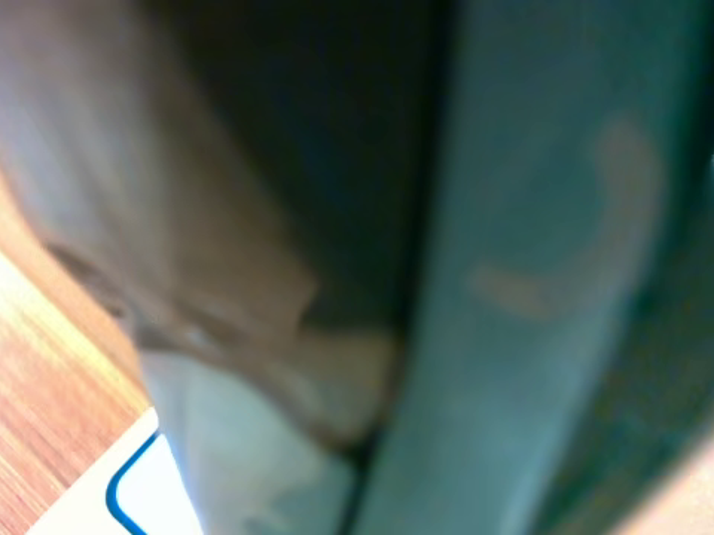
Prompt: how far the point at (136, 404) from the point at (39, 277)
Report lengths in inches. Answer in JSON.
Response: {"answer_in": 5.1}

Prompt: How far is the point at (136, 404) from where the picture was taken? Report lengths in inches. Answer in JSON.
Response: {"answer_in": 13.4}

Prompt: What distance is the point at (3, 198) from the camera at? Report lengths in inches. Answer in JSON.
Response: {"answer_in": 13.3}

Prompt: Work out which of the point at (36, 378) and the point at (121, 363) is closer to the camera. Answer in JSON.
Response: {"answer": "point at (36, 378)"}

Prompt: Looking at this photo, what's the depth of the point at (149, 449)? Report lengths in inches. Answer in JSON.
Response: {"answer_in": 9.3}

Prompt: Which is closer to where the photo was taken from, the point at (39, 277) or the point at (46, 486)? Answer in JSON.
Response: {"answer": "point at (46, 486)"}

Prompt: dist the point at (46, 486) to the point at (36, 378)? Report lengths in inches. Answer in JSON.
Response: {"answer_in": 2.9}

